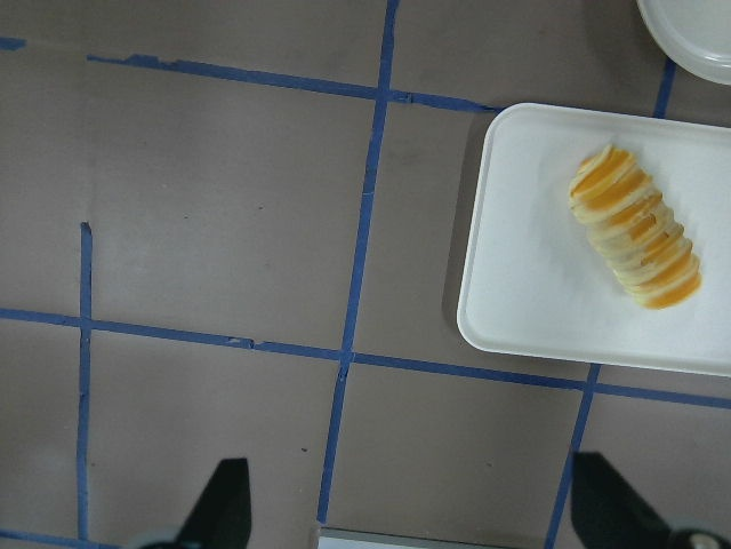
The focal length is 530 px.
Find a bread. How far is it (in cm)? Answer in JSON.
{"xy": [615, 199], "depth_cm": 42.9}
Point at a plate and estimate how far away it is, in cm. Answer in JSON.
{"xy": [539, 296], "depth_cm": 48.7}
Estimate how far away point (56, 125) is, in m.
0.455
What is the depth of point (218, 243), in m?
0.478
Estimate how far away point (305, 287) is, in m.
0.487
